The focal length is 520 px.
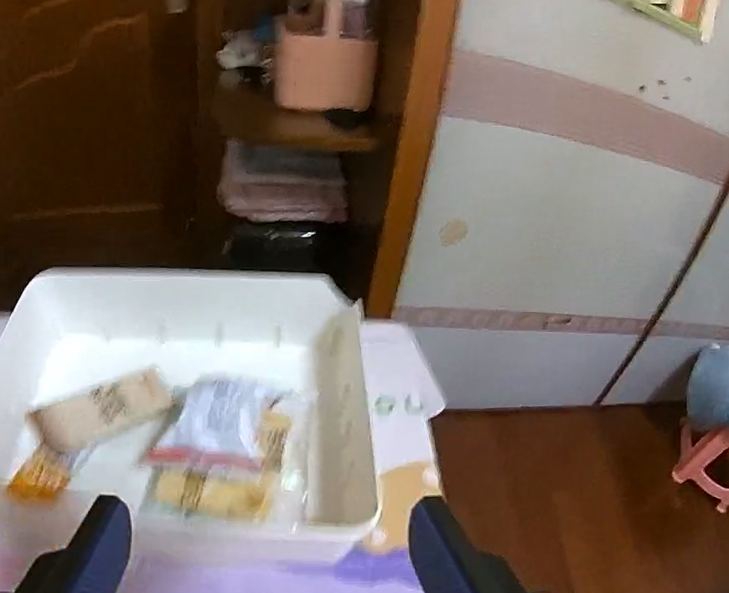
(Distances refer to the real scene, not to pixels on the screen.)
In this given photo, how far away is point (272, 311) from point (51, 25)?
1.179 metres

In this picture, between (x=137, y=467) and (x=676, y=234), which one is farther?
(x=676, y=234)

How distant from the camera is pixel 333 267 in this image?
1241 mm

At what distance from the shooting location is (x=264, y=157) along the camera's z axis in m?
1.188

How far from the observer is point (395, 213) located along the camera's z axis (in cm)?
87.9

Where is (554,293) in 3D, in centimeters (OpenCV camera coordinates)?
(42.6, -1.7, 109.5)

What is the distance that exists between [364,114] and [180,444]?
73.9 centimetres

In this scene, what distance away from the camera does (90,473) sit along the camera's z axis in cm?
37.0

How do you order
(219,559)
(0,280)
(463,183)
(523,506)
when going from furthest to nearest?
(0,280) → (523,506) → (463,183) → (219,559)

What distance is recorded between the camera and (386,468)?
43.1 cm

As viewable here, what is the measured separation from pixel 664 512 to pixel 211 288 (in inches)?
55.98

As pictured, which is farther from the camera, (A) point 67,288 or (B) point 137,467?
(A) point 67,288

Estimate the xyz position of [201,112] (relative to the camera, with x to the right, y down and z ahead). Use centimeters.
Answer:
(-42.9, -52.4, 131.5)

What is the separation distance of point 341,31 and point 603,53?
451mm

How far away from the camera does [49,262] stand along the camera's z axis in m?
1.523

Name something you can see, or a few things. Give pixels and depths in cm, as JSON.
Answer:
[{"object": "pink stool", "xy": [705, 447], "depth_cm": 121.4}]

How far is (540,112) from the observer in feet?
2.631

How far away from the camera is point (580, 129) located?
32.62 inches
